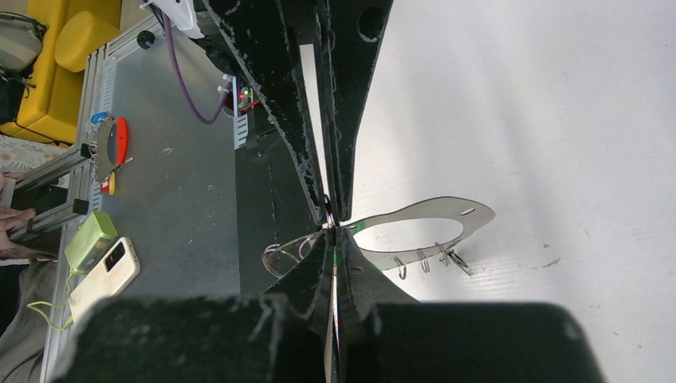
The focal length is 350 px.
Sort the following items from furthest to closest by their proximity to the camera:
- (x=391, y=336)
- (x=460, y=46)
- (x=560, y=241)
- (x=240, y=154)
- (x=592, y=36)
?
(x=240, y=154) → (x=460, y=46) → (x=592, y=36) → (x=560, y=241) → (x=391, y=336)

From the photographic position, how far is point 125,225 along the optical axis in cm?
61.7

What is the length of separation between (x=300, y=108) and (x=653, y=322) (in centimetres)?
34.7

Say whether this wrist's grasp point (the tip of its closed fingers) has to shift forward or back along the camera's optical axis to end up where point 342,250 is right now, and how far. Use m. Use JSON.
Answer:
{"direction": "back", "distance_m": 0.034}

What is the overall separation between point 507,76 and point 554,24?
0.074 m

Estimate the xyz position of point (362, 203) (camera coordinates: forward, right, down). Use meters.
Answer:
(0.424, 0.029, 0.010)

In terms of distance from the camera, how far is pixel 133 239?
23.47 inches

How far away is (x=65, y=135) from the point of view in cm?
207.4

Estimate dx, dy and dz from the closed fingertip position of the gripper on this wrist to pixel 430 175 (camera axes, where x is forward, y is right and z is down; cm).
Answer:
(24.5, 10.7, -4.0)

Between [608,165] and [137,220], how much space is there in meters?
0.678

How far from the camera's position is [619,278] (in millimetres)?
297

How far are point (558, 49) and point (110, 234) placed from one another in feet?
2.366

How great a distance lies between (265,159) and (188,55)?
330 millimetres

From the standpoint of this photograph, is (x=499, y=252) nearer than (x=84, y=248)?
Yes

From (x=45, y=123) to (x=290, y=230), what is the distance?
7.414ft

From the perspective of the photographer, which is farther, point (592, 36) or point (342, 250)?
point (592, 36)

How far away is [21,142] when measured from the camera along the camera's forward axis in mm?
2010

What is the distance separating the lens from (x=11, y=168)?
6.333 feet

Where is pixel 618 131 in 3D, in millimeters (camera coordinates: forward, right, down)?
(326, 268, -61)

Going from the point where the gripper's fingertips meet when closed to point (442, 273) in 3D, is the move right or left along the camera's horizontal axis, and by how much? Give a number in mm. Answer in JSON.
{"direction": "right", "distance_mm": 111}

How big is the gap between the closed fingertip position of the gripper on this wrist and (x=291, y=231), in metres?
0.314

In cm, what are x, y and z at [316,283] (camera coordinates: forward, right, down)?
(8.7, -0.5, 2.2)

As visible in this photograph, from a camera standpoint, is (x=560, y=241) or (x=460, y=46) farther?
(x=460, y=46)

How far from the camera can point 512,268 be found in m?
0.335

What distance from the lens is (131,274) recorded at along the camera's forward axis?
55.8 centimetres

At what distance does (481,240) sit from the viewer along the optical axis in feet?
1.161

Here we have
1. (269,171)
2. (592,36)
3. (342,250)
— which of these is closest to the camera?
(342,250)
